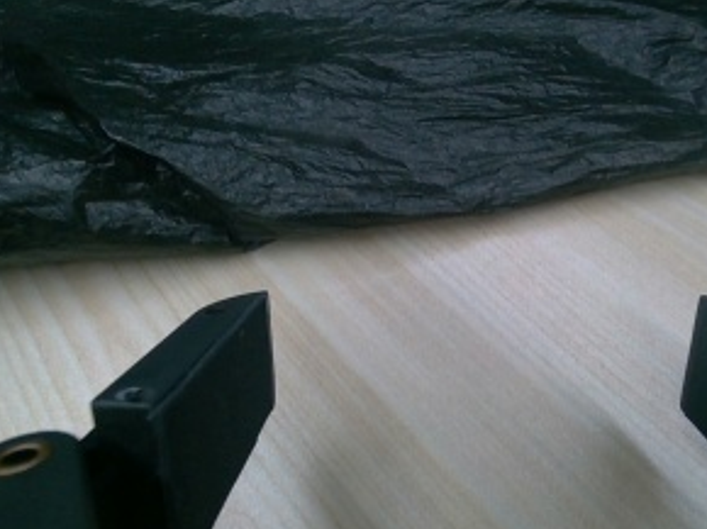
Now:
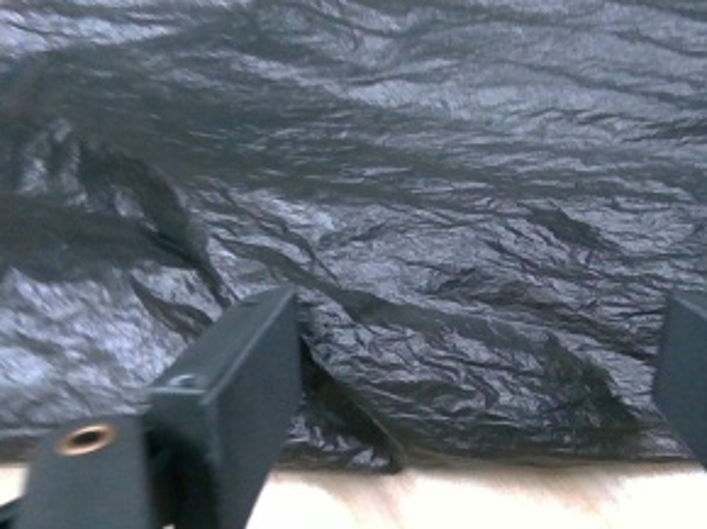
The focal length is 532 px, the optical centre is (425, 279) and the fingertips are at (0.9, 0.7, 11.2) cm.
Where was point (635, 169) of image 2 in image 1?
[439, 37]
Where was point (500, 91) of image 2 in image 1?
out of view
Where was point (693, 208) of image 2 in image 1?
[477, 53]
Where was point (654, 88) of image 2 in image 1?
out of view
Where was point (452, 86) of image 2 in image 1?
out of view
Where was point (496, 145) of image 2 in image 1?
[327, 33]
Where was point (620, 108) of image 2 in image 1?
out of view
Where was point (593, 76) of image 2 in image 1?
out of view
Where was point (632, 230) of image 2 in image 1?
[427, 70]
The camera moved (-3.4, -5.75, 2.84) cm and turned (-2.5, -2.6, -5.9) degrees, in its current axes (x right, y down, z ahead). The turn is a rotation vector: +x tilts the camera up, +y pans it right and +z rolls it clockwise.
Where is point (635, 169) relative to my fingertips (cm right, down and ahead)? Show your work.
In image 1: (439, 37)
Lens distortion: small
Without the rotation = (439, 37) rotated by (2.5, 2.6, 5.9) degrees = (490, 12)
Disparity in y = 12 − 169 = -157 px
Pixels from centre = 12 − 279 = -267 px
Depth = (focal length × move down − pixels from centre × move ahead) / disparity = (532 × (-5.75) − (-267) × 2.84) / (-157) = (-3059 − (-758.28)) / (-157) = -2300.72 / (-157) = 14.7 cm
Right of the camera = (x − centre x) × depth / focal length = (635 − 425) × 14.7 / 532 = 5.8 cm
Down from the camera = (y − centre y) × depth / focal length = (169 − 279) × 14.7 / 532 = -3.0 cm
Offset = (right, down, depth) − fingertips = (5.8, -3.0, 14.7) − (0.9, 0.7, 11.2) = (4.9, -3.7, 3.5) cm
Between the fingers? no
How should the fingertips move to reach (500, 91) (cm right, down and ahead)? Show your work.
In image 1: out of view, so can't triangulate
Depth ≈ 17.1 cm
Right of the camera = (x − centre x) × depth / focal length = (500 − 425) × 17.1 / 532 = 2.4 cm
Down from the camera = (y − centre y) × depth / focal length = (91 − 279) × 17.1 / 532 = -6.0 cm
Offset = (right, down, depth) − fingertips = (2.4, -6.0, 17.1) − (0.9, 0.7, 11.2) = (1.5, -6.7, 5.9) cm
Between the fingers? no
